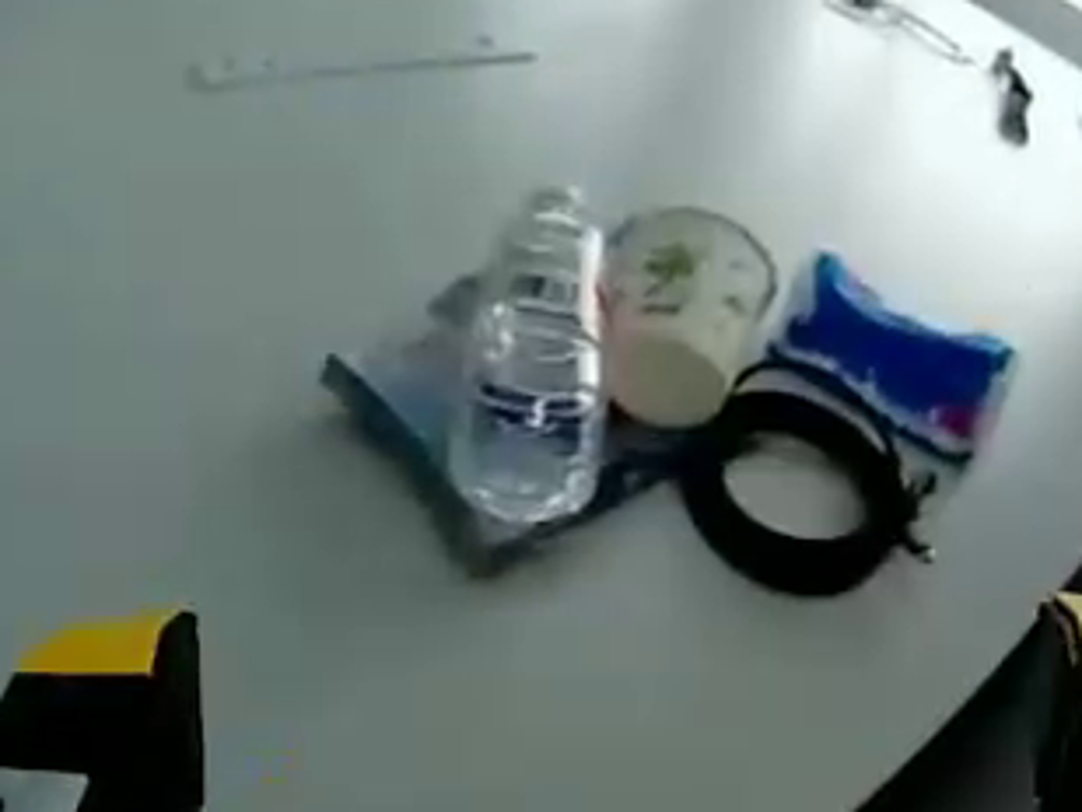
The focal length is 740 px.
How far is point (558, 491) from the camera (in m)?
0.26
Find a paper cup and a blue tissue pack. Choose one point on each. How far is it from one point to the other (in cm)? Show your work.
Paper cup: at (691, 281), depth: about 30.9 cm
Blue tissue pack: at (933, 383), depth: about 37.8 cm
Offset across the image: about 15.4 cm
Depth offset = 37.8 - 30.9 = 6.9 cm
Straight-line distance = sqrt(offset across the image^2 + depth offset^2) = sqrt(15.4^2 + 6.9^2) = 16.9 cm
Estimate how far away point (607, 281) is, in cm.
31.6
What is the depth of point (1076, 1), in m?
1.87
